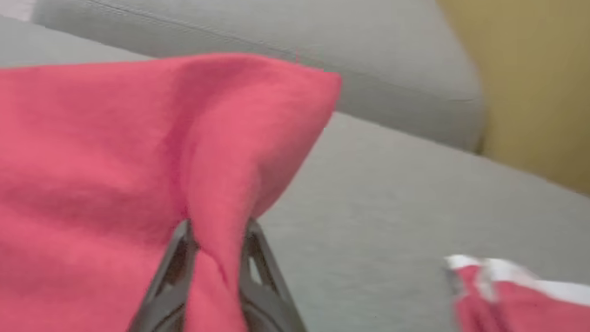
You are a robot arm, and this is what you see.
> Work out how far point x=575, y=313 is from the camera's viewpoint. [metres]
0.202
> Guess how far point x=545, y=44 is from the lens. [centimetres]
55.1
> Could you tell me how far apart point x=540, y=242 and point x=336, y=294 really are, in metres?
0.170
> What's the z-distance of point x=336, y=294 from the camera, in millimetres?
195
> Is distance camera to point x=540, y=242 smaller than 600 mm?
yes
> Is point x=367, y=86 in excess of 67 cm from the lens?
no
